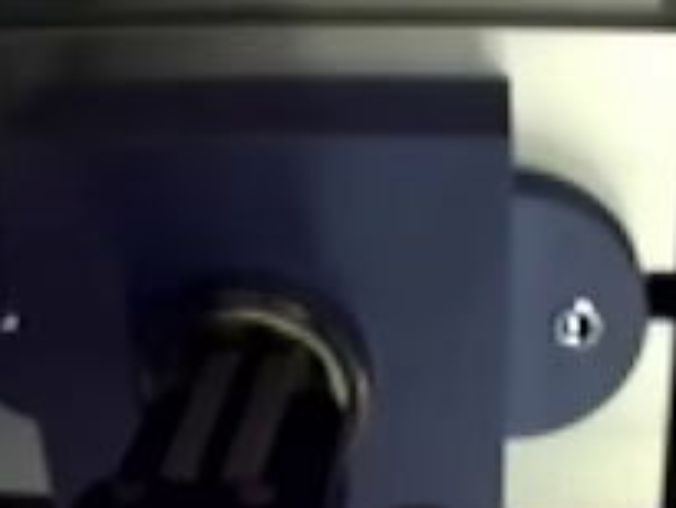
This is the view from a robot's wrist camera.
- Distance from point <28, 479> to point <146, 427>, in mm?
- 83 millimeters
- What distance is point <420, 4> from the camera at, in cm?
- 19.1 centimeters
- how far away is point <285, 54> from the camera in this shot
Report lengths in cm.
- 19.2 centimeters
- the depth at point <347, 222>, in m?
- 0.177 meters
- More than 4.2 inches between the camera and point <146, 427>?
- Yes
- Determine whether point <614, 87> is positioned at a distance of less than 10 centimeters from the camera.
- No
